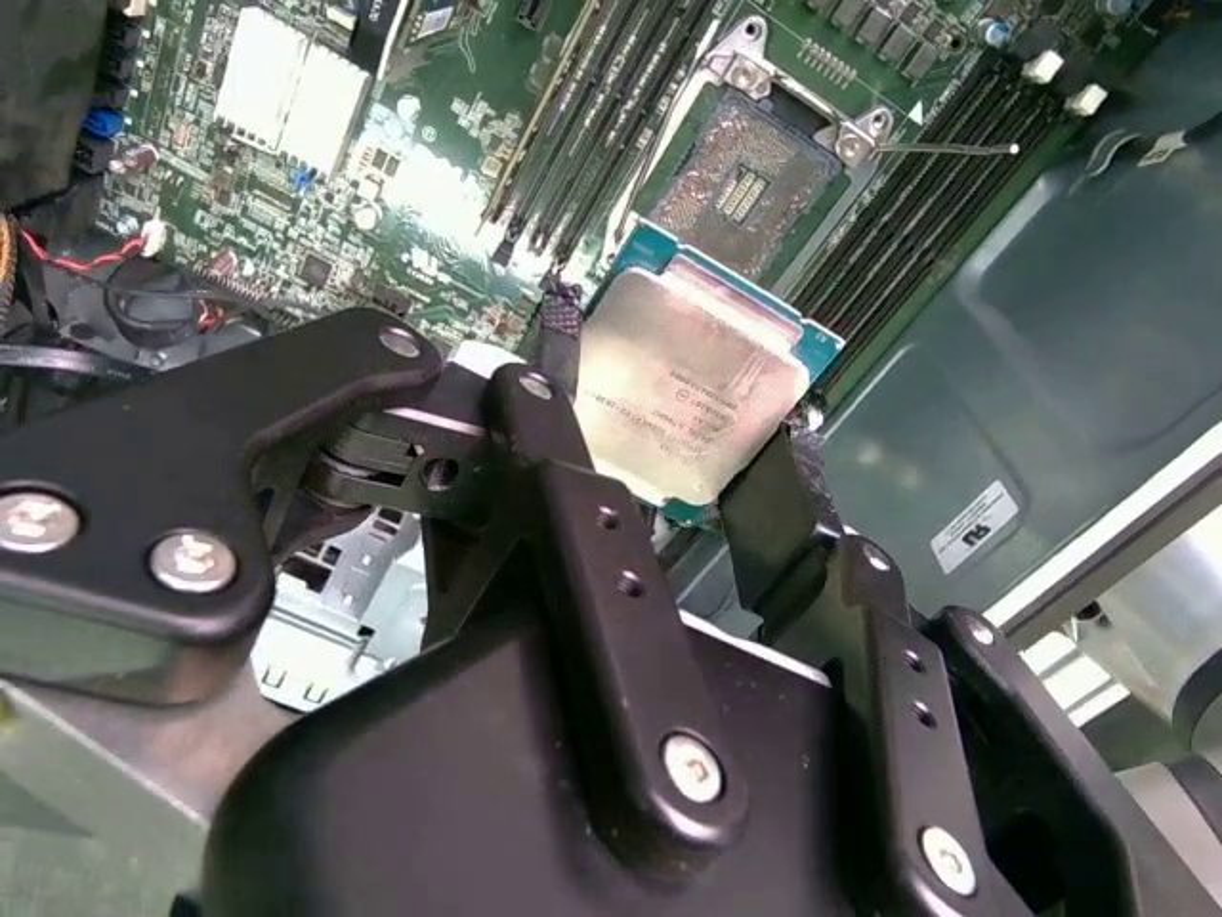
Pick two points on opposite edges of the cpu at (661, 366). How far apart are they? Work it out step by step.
Actual size ≈ 4.2 cm
Opposite edges: (587, 320), (768, 434)
Size in pixels = √((768 - 587)² + (434 - 320)²) = 214 px
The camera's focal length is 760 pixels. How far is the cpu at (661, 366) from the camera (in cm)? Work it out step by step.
Distance from the camera = focal length · actual size / size in pixels = 760 · 4.2 / 214 = 14.9 cm
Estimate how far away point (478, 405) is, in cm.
10.9
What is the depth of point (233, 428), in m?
0.075
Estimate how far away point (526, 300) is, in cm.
31.4
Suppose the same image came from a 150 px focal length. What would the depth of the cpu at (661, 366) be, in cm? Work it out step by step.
Distance from the camera = focal length · actual size / size in pixels = 150 · 4.2 / 214 = 2.9 cm
